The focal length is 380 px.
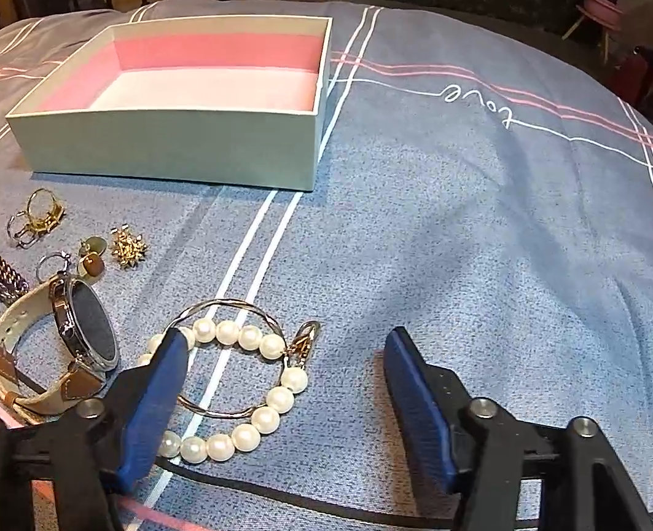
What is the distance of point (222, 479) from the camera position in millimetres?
107

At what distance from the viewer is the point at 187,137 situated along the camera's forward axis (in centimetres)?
17.5

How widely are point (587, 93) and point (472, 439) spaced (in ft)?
1.310

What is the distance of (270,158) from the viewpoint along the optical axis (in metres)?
0.185

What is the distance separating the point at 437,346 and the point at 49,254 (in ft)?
0.623

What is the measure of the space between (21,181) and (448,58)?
14.73 inches

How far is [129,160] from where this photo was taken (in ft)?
0.620

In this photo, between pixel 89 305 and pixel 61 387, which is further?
pixel 89 305

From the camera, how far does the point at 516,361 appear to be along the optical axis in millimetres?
134

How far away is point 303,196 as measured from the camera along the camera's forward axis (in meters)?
0.200

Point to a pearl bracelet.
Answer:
(248, 391)

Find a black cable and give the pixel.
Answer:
[346, 511]

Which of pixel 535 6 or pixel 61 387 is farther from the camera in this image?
pixel 535 6

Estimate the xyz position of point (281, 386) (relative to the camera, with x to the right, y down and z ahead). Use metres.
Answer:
(-0.015, 0.043, 0.129)

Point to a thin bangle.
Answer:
(223, 311)

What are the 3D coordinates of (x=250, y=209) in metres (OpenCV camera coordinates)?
(-0.039, -0.029, 0.192)

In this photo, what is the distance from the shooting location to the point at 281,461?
0.362ft

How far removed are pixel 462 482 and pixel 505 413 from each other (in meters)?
0.020

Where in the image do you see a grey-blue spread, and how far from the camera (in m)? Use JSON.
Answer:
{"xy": [499, 238], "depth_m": 0.176}

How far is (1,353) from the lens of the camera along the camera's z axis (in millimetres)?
114

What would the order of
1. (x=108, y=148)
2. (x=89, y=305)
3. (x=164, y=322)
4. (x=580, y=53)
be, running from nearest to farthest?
(x=89, y=305) < (x=164, y=322) < (x=108, y=148) < (x=580, y=53)
